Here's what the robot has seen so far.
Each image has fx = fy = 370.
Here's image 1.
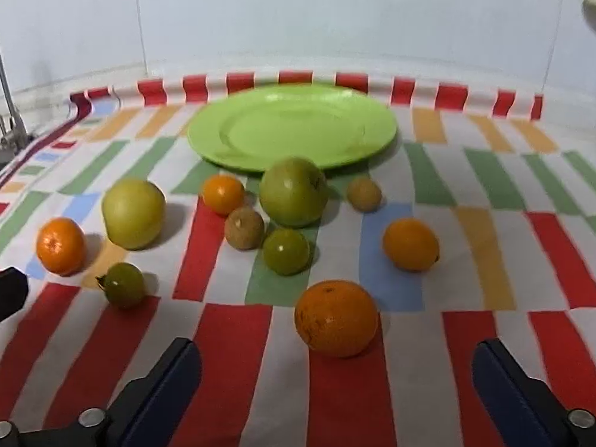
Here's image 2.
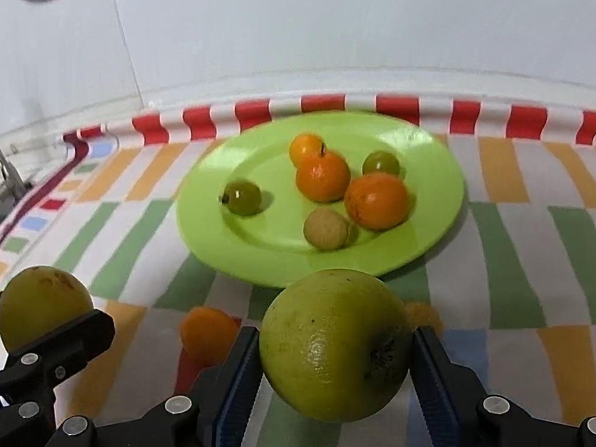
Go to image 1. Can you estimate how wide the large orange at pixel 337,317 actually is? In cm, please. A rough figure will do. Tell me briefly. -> Somewhere near 4cm.
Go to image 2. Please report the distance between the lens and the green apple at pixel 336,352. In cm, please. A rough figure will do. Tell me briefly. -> That's 9cm.
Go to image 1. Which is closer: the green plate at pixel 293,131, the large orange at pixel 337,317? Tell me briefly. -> Should be the large orange.
